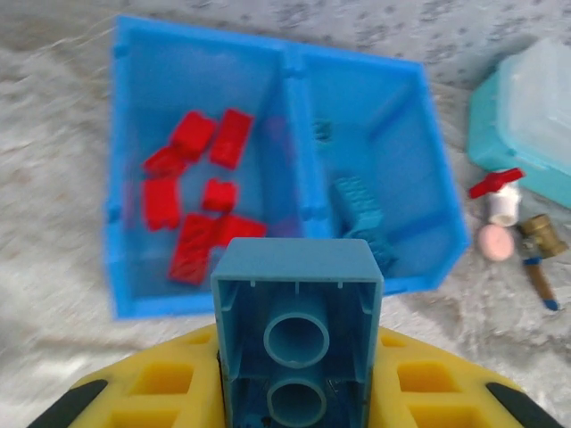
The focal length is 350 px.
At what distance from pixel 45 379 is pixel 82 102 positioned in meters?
0.266

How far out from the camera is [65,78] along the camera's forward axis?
0.367 metres

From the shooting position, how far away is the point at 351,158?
17.54 inches

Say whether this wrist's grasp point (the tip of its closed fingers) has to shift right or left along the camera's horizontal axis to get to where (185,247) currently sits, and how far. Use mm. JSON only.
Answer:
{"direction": "left", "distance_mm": 98}

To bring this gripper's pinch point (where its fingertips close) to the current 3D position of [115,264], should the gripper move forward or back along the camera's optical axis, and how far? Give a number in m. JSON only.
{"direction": "forward", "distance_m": 0.134}

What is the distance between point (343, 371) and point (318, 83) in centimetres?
34.5

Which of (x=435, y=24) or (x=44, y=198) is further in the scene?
(x=435, y=24)

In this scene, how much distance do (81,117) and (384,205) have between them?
35.2cm

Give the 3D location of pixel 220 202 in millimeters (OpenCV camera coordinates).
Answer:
(-68, -12, 346)

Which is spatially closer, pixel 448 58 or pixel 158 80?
pixel 158 80

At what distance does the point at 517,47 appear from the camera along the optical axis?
509 mm

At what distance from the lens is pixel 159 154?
1.163 feet

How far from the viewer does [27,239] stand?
31.1cm

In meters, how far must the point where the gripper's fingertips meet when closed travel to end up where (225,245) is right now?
0.262

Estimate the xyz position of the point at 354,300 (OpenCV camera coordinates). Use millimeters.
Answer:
(14, 19, 77)

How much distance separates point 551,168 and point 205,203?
455 millimetres

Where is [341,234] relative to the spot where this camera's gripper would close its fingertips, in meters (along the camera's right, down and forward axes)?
(0.057, -0.012, 0.308)

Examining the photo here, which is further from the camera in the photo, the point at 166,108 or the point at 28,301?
the point at 166,108

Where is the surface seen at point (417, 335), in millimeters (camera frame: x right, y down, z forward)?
(148, 140, 402)

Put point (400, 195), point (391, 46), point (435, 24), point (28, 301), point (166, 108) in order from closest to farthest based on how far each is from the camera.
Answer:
point (28, 301) → point (166, 108) → point (400, 195) → point (435, 24) → point (391, 46)

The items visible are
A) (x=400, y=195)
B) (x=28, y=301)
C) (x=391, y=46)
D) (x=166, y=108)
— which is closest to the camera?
(x=28, y=301)

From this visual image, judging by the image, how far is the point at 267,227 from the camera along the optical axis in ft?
1.219

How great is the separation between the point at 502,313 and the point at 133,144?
0.475 m

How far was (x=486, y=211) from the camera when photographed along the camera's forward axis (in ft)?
1.626

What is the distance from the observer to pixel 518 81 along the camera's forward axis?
0.458m

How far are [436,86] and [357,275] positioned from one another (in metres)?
0.568

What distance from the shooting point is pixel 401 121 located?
0.401 metres
